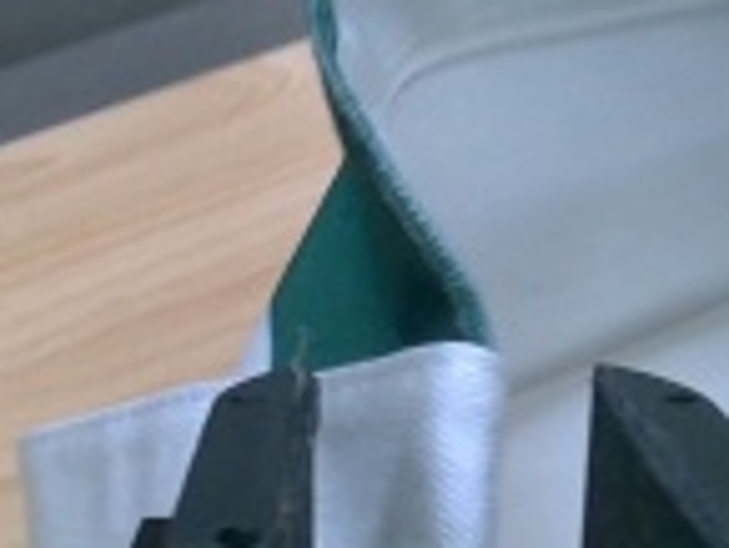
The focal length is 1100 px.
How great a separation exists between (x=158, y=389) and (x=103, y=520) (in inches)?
4.84

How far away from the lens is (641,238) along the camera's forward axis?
0.171m

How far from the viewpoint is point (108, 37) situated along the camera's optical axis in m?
1.554

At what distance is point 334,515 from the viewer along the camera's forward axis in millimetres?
98

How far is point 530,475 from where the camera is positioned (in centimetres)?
17.7

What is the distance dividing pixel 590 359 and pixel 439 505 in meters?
0.095

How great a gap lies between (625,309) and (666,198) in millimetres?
21

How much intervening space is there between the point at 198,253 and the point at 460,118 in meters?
0.178

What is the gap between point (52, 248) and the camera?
325 mm

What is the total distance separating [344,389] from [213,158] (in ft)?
0.840

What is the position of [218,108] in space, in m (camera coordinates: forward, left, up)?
(0.367, 0.048, 0.054)

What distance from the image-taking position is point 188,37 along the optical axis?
1.537 m

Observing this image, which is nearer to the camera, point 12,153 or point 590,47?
point 590,47

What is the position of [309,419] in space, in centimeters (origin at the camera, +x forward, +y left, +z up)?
(9.7, 0.5, -1.3)

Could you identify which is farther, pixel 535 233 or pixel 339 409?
pixel 535 233

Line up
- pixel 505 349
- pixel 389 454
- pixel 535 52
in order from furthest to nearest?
pixel 505 349 → pixel 535 52 → pixel 389 454

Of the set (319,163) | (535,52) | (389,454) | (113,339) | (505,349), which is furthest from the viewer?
(319,163)

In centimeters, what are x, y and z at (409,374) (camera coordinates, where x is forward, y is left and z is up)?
(9.9, -0.4, -0.9)

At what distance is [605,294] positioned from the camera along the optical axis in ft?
0.578

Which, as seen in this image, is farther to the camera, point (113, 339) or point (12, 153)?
point (12, 153)

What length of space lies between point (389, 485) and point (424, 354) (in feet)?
0.062

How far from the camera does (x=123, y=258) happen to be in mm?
318

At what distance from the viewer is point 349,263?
143 millimetres
